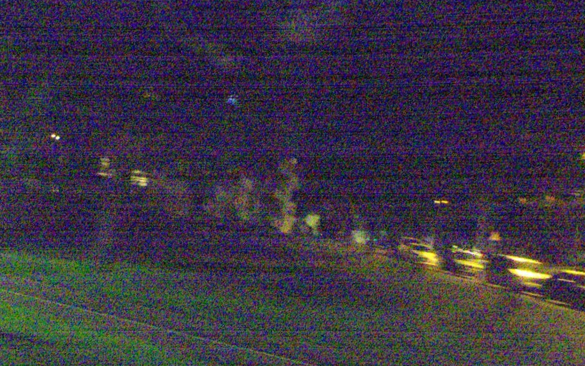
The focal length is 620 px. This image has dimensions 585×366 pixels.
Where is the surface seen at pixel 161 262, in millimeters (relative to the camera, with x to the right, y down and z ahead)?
(-4436, 2556, 20304)

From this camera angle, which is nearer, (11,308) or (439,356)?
(11,308)

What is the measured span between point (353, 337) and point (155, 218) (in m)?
31.9

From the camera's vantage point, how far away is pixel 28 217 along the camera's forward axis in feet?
99.1

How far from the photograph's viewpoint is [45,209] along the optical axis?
103 ft

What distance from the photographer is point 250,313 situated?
11.2 m

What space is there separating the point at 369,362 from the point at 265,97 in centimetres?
452

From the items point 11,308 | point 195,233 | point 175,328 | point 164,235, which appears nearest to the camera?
point 11,308

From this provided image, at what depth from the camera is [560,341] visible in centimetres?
1262

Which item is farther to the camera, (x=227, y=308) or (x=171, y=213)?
(x=171, y=213)

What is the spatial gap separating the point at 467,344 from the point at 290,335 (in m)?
3.21

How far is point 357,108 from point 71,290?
6.71 meters

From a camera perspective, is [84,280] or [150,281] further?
[150,281]

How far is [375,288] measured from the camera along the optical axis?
67.2 ft

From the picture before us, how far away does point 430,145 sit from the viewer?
1117 cm

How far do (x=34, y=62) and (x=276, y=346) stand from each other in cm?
765

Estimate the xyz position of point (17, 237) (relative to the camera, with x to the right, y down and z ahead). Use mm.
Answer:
(-11590, 2179, 24644)

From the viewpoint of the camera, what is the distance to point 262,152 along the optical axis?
49.9 ft

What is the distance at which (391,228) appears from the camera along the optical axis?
11.9 metres

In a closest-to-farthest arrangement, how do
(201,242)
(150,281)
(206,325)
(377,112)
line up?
(206,325) < (377,112) < (150,281) < (201,242)

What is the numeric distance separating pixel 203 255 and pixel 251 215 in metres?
35.3

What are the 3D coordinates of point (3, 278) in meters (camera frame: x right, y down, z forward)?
(-5.90, 1.85, 11.83)

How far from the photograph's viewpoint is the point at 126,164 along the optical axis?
49.5 ft
